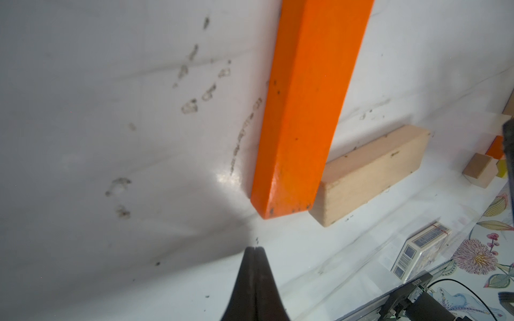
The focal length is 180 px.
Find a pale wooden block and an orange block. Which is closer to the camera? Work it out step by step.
Pale wooden block: pixel (365, 172), depth ≈ 9.6 cm
Orange block: pixel (322, 27), depth ≈ 5.6 cm
Compare the depths: 5.6 < 9.6
Answer: orange block
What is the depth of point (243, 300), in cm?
6.2
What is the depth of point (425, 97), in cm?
12.0
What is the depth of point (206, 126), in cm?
6.5
